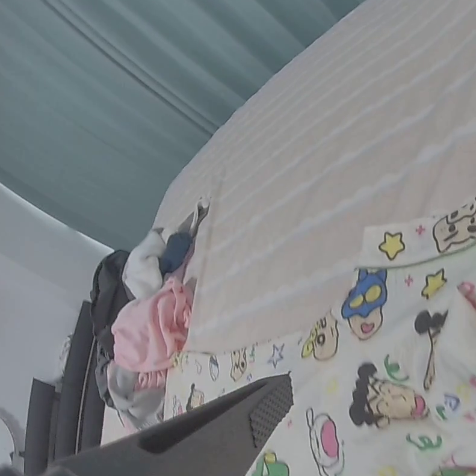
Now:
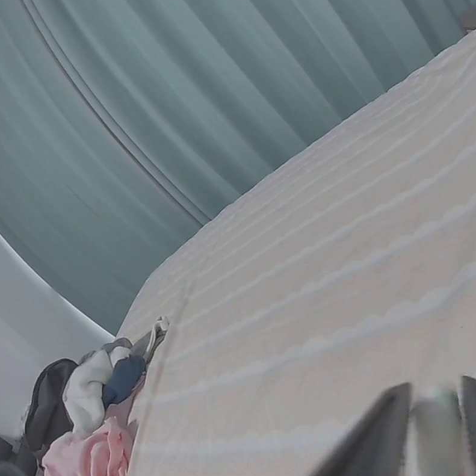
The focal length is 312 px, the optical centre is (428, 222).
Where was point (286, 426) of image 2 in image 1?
[331, 203]
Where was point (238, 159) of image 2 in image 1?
[239, 67]
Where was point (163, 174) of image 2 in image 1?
[169, 91]
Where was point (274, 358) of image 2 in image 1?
[315, 175]
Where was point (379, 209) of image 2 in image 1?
[384, 73]
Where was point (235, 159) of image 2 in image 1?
[237, 68]
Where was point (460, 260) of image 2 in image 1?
[440, 87]
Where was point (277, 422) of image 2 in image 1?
[324, 204]
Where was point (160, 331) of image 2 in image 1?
[203, 208]
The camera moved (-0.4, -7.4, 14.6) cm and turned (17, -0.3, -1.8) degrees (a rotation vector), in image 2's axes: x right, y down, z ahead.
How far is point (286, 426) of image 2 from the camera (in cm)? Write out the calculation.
Same point in image 1: (331, 203)
Lens distortion: too large to triangulate
Depth ≈ 19.4 cm
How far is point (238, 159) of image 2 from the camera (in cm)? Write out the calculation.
Same point in image 1: (239, 67)
Lens distortion: too large to triangulate
Depth ≈ 115.2 cm
